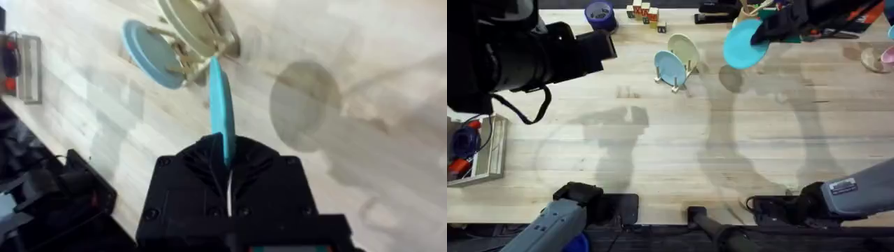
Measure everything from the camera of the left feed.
1. Is the turquoise plate located at column 220, row 105 nearer to the camera than the point at column 61, row 98, or the other way round?
turquoise plate located at column 220, row 105
2. From where this photo was taken, how far away is the point at column 75, row 61 (centimeters)? Number only.
60.8
3. From where the camera is, is the point at column 155, row 152 the more distant one compared to the point at column 346, row 41? Answer yes or no.
Yes
4. camera to the point at column 420, row 31 distance pls
I need it in centimeters. Number only.
26.1
5. distance from the point at column 420, row 31 to the turquoise plate located at column 220, row 105 (centimeters)? Number only.
23.3
